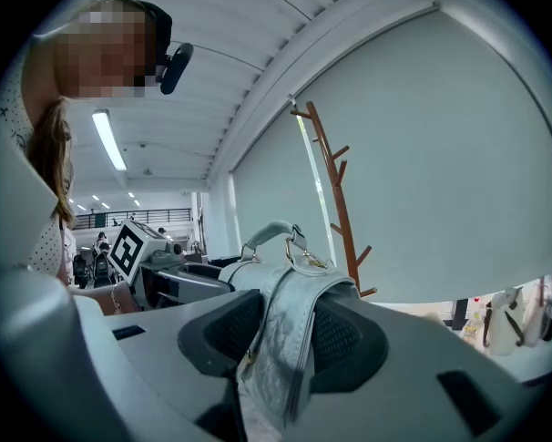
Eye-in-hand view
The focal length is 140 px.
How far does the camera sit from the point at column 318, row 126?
Around 0.47 m
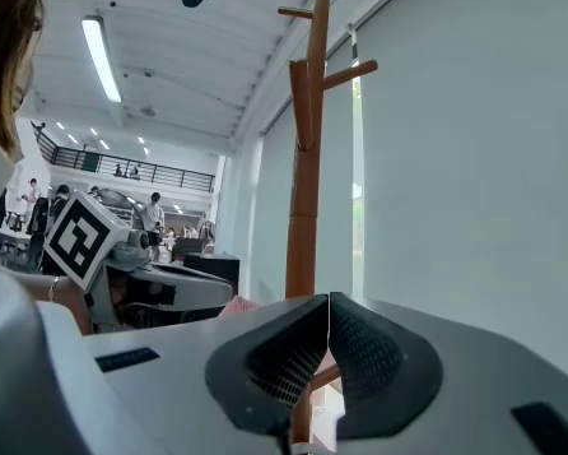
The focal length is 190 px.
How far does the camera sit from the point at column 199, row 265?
Around 1.38 m
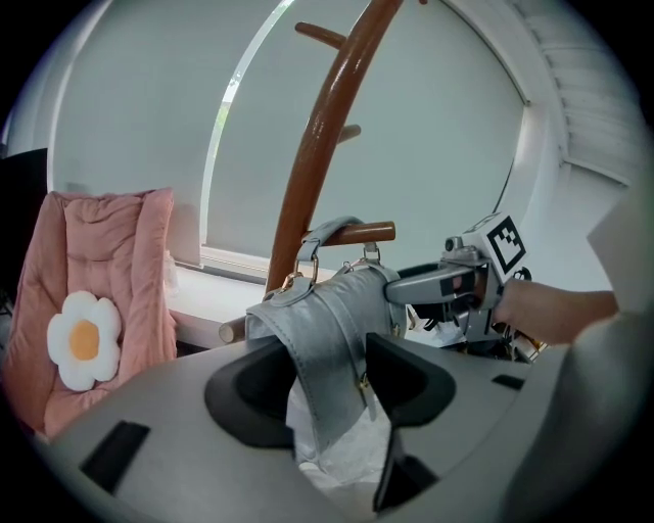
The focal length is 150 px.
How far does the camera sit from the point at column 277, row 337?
Around 0.07 m
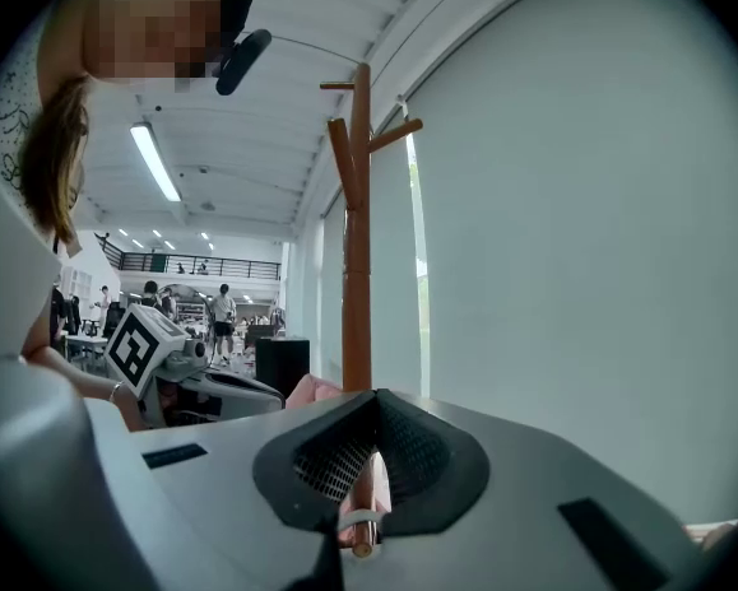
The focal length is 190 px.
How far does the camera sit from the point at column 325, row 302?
Around 2.10 m
